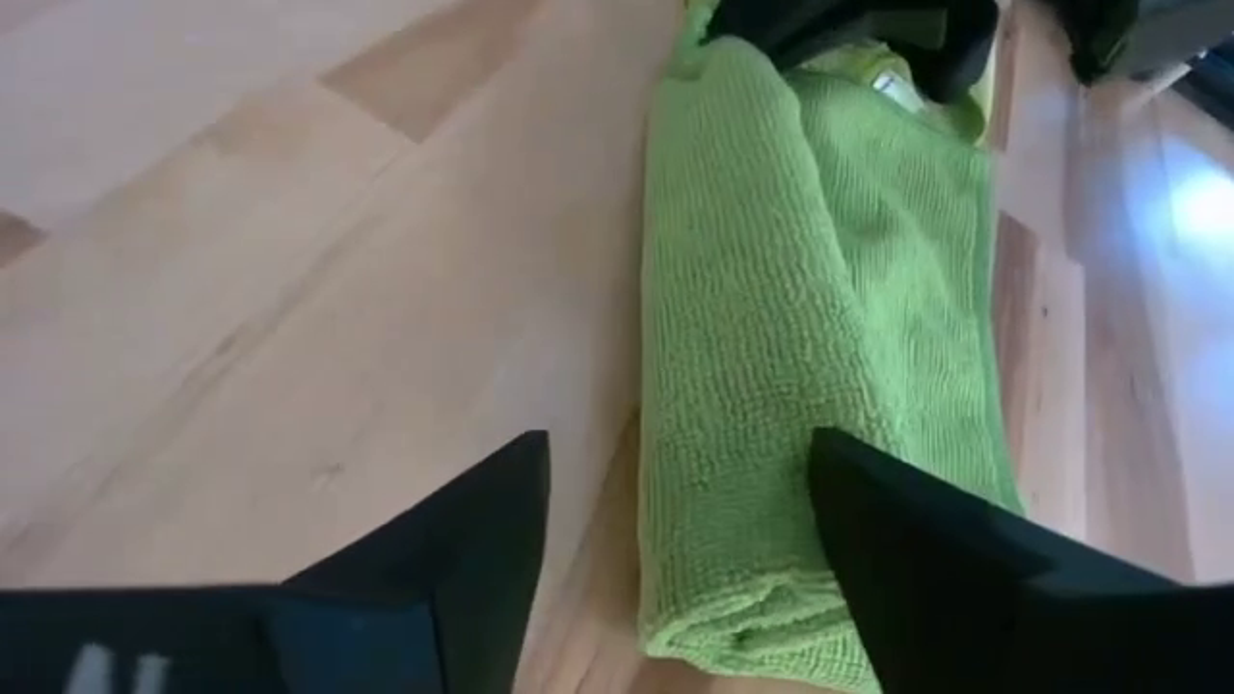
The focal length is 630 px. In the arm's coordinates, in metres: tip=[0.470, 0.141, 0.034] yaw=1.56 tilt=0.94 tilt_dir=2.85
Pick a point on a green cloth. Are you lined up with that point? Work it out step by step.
Green cloth: pixel (747, 374)
Spot straight below the gripper: (648, 479)
Error right in the picture ~ 0.017 m
Error up in the picture ~ 0.019 m
Picture right, in the arm's axes = (cos(yaw), sin(yaw)) = (cos(1.56), sin(1.56)) = (0.011, 1.000)
Picture up, in the arm's axes = (-sin(yaw), cos(yaw)) = (-1.000, 0.011)
Move = error right * picture right + error up * picture up = 0.017 * (0.011, 1.000) + 0.019 * (-1.000, 0.011) = (-0.019, 0.017) m
Goal = tip + move = (0.470, 0.141) + (-0.019, 0.017) = (0.451, 0.158) m
Length of the move = sqrt((-0.019)**2 + 0.017**2) = 0.025 m
Lined up (within 0.02 m)? 0.025 >= 0.02, so no
